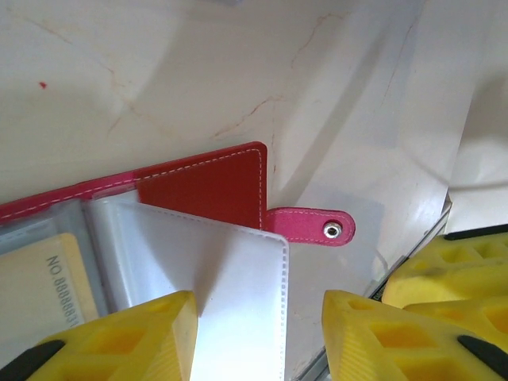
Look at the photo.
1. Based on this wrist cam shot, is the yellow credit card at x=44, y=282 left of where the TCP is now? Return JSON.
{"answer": true}
